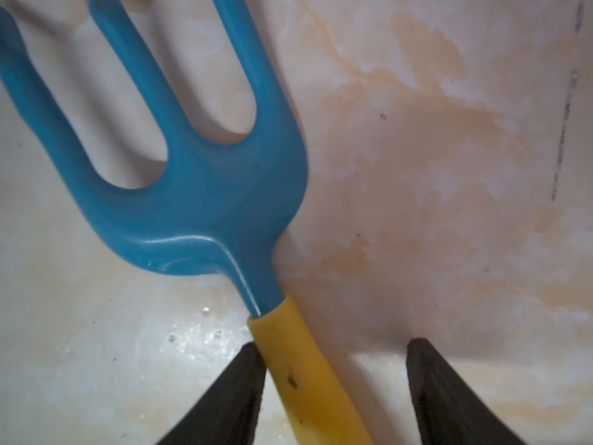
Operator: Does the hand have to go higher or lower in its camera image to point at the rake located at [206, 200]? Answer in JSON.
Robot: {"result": "up"}
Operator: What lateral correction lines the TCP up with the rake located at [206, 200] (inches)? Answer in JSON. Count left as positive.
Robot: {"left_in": 1.6}
